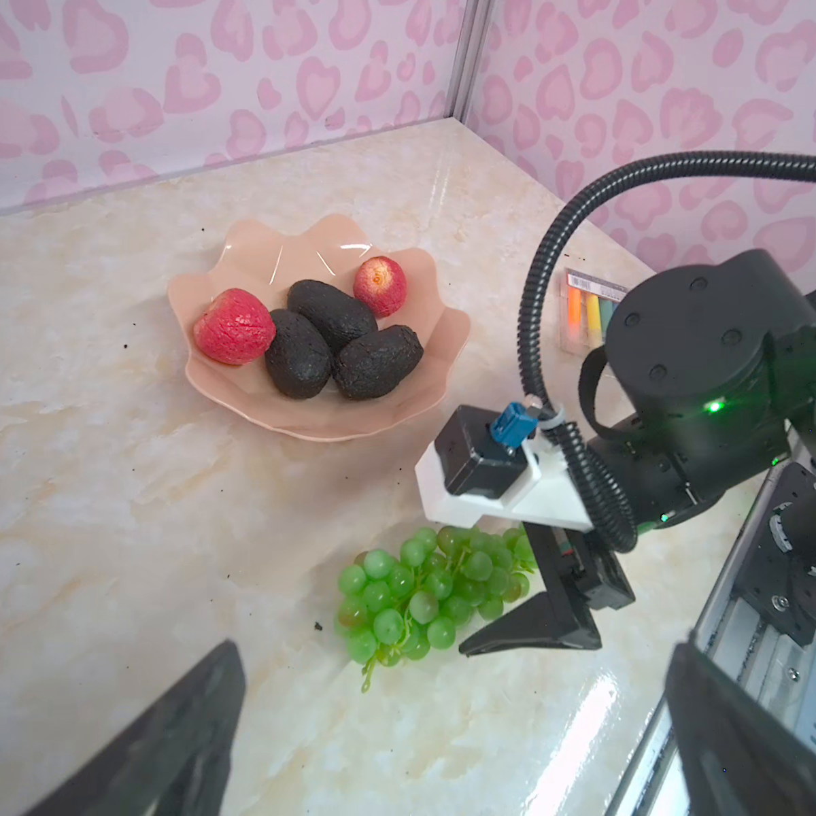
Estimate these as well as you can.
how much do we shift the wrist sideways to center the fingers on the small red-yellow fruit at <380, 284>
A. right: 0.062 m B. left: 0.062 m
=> B
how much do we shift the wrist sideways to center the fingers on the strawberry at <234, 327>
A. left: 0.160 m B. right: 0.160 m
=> A
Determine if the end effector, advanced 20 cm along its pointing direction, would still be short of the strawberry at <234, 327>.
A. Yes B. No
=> A
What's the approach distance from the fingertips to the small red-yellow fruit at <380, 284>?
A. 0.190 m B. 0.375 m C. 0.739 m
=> B
